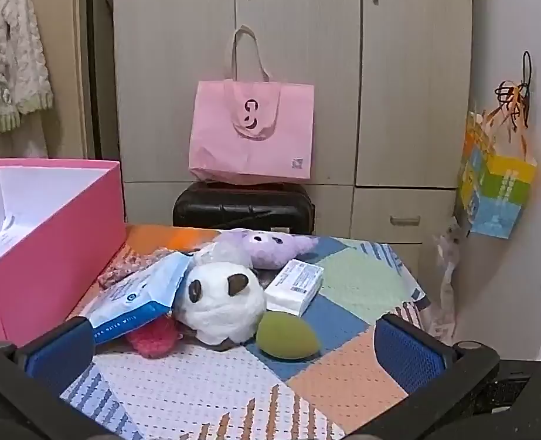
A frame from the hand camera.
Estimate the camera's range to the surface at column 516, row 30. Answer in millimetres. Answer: Somewhere near 886mm.
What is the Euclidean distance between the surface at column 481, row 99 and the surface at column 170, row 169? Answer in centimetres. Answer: Close to 93.8cm.
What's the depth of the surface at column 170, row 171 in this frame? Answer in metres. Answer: Around 1.256m.
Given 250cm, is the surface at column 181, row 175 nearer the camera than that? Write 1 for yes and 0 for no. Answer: 1
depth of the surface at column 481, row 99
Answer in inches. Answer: It's roughly 44.5in from the lens.
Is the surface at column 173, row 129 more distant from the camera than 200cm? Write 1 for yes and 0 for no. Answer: 0
